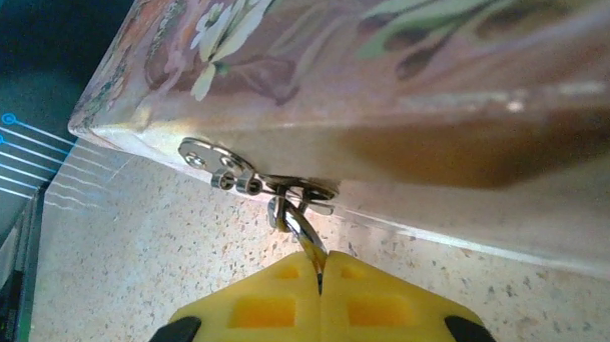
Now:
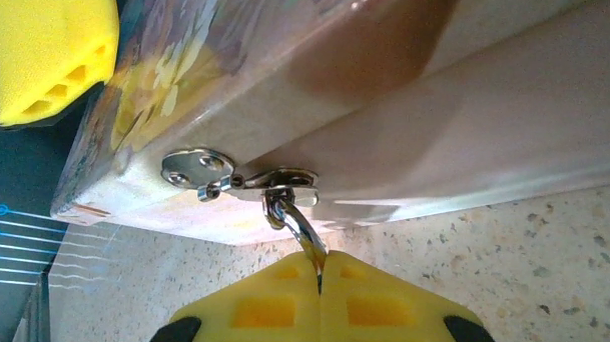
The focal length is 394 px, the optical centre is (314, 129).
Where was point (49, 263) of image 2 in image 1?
[48, 180]
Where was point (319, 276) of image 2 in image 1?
on the gripper
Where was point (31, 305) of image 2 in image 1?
[24, 218]
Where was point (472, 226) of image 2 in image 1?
[554, 288]
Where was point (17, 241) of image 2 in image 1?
[19, 152]
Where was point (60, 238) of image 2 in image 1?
[62, 158]
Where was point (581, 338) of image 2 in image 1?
out of view
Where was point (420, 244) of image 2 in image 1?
[478, 288]
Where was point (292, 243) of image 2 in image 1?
hidden
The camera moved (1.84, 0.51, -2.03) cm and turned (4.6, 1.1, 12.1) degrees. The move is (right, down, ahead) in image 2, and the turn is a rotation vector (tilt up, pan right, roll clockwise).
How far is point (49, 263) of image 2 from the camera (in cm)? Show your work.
Match in image 1: (48, 180)
Lens distortion: small
With the camera's turn undone = (48, 180) rotated by (-4.6, -1.1, -12.1) degrees = (52, 271)
Shift in y = 271 − 263 = 8 px, too small to triangulate
Depth ≈ 64.9 cm
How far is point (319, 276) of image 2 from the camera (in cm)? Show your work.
Match in image 1: it moves with the camera, so can't triangulate
Depth ≈ 8.0 cm
